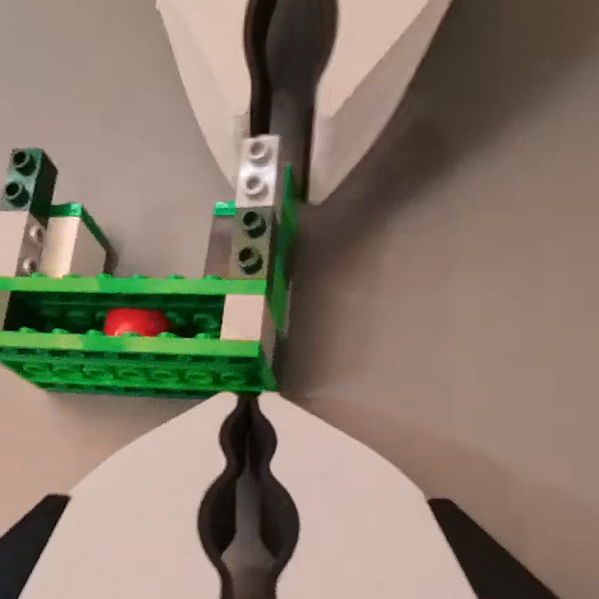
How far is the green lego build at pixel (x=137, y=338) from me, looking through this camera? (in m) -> The green lego build at pixel (x=137, y=338) sits about 0.124 metres away.
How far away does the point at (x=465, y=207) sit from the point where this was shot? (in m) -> The point at (x=465, y=207) sits about 0.167 metres away.
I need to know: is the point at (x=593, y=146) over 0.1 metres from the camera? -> Yes.
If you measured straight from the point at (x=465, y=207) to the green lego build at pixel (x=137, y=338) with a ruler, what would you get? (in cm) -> Around 9.0 centimetres, point to point.
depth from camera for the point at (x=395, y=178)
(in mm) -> 175 millimetres.
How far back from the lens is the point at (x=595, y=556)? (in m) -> Approximately 0.122 metres.
